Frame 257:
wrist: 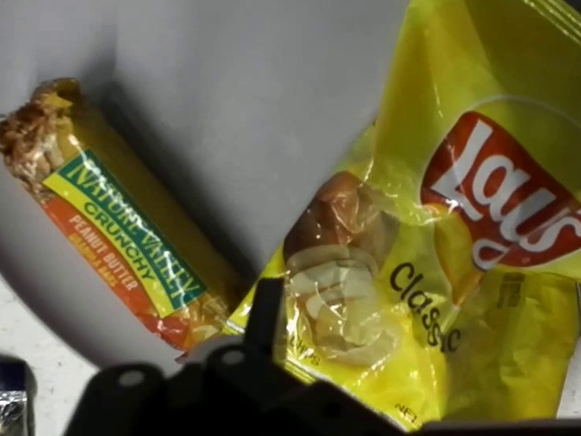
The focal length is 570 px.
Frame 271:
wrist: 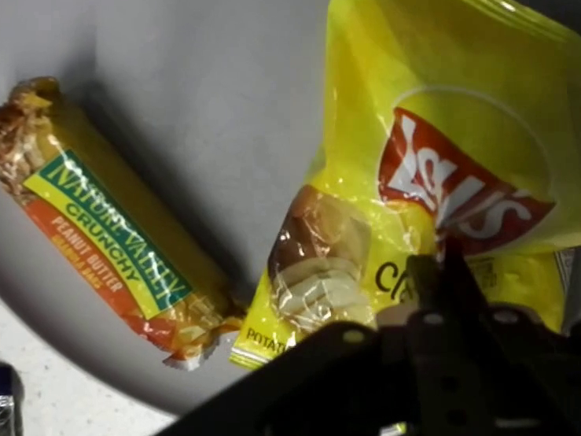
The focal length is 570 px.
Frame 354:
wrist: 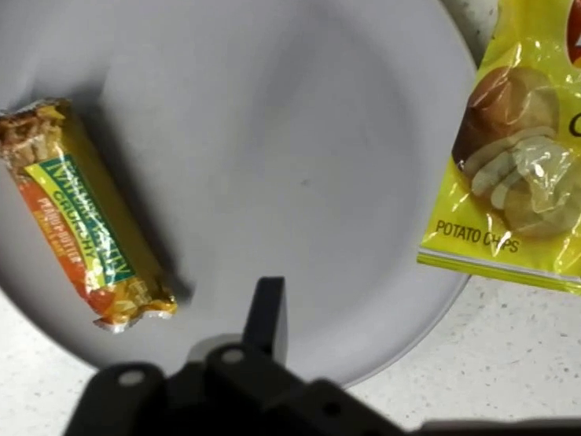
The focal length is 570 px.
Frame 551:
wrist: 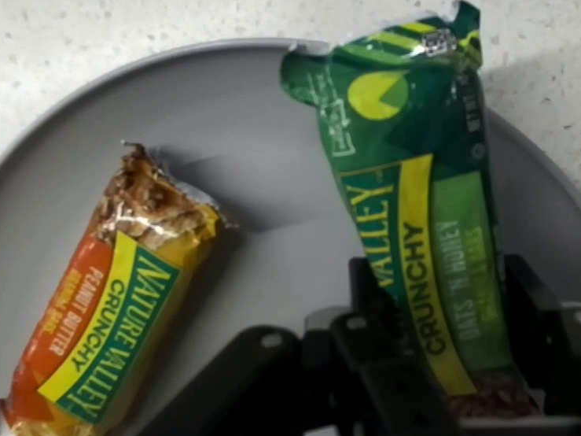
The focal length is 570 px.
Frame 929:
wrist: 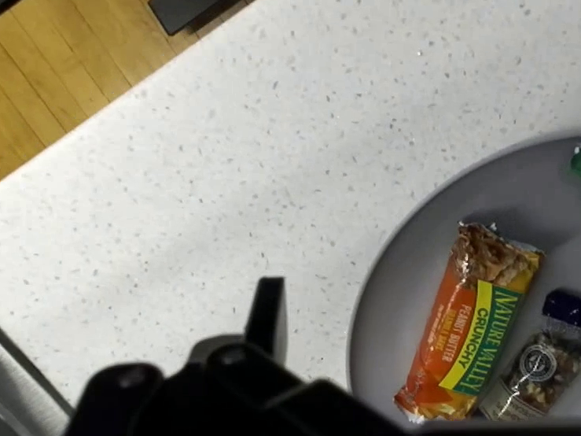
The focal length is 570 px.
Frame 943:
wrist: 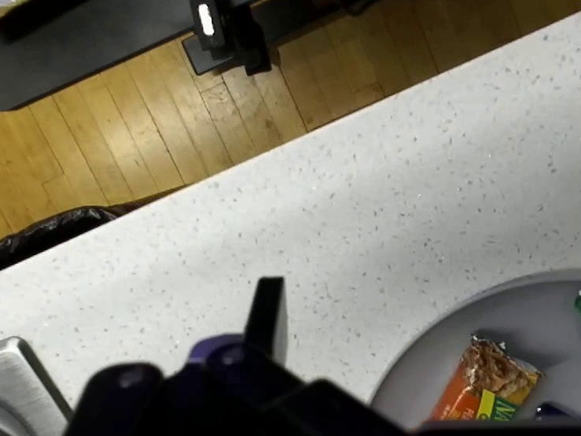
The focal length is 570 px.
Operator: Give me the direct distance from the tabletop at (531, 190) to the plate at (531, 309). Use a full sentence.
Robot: The actual distance between the tabletop at (531, 190) and the plate at (531, 309) is close to 74 millimetres.
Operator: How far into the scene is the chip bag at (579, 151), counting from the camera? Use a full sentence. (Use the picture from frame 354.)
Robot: The distance between the lens and the chip bag at (579, 151) is 211 millimetres.
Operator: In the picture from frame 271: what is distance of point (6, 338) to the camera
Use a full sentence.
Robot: Measured from the camera, point (6, 338) is 280 millimetres away.
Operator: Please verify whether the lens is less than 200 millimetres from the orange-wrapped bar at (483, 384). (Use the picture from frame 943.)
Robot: Nope
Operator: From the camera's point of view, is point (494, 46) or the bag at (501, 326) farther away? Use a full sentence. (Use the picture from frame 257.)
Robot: Of the bag at (501, 326) and point (494, 46), the more distant from the viewpoint is the bag at (501, 326).
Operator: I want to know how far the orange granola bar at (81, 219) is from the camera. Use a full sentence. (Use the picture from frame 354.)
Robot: In camera coordinates, the orange granola bar at (81, 219) has a depth of 280 millimetres.
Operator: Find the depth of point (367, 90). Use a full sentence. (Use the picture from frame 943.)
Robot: Along the camera's viewing axis, point (367, 90) is 1176 millimetres out.
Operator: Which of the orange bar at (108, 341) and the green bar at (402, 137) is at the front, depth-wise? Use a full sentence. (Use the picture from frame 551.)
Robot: Looking at the orange bar at (108, 341) and the green bar at (402, 137), the camera sits closer to the green bar.
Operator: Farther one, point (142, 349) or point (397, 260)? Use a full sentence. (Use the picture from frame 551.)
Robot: Ranking point (142, 349) and point (397, 260) by depth, the farther comes out as point (142, 349).
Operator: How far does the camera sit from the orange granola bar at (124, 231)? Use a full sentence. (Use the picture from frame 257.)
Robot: The orange granola bar at (124, 231) has a depth from the camera of 214 millimetres.
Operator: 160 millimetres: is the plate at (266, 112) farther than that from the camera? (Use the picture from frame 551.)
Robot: Yep
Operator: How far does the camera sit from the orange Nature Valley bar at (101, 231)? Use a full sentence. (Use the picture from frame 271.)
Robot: The orange Nature Valley bar at (101, 231) sits 212 millimetres from the camera.
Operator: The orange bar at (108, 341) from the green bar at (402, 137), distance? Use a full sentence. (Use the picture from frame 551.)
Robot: The real-world distance between the orange bar at (108, 341) and the green bar at (402, 137) is approximately 127 millimetres.
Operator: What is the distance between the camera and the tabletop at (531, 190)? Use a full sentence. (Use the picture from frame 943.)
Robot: The camera is separated from the tabletop at (531, 190) by 338 millimetres.
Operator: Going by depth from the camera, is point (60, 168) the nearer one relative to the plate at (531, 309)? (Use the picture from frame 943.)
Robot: Nope
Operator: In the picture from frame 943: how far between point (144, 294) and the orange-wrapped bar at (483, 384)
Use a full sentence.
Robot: The Euclidean distance from point (144, 294) to the orange-wrapped bar at (483, 384) measures 224 millimetres.
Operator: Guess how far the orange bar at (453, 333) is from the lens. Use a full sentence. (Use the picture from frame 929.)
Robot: Measured from the camera, the orange bar at (453, 333) is 307 millimetres away.
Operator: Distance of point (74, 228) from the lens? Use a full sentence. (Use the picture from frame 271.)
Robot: The image puts point (74, 228) at a depth of 214 millimetres.
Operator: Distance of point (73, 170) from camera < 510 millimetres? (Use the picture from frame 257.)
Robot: Yep
